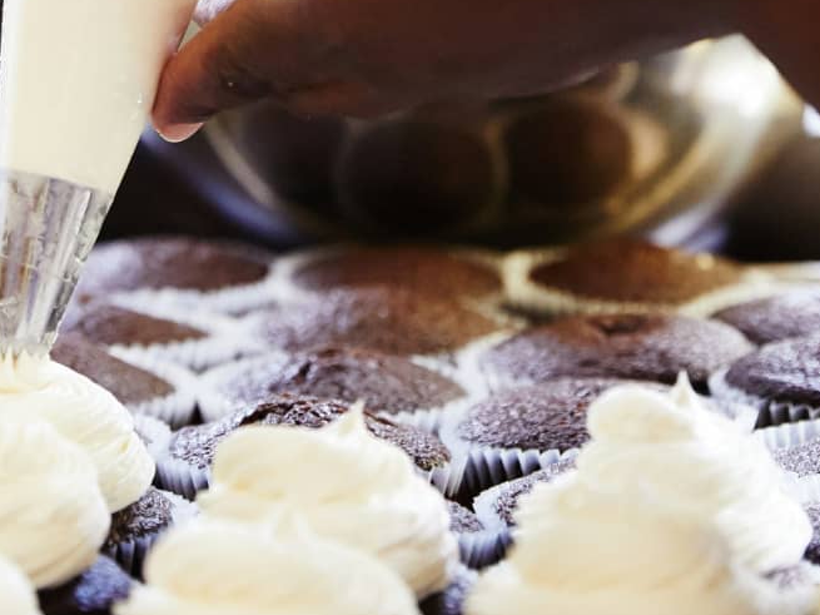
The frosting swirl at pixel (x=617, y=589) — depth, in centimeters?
About 68.5 centimeters from the camera.
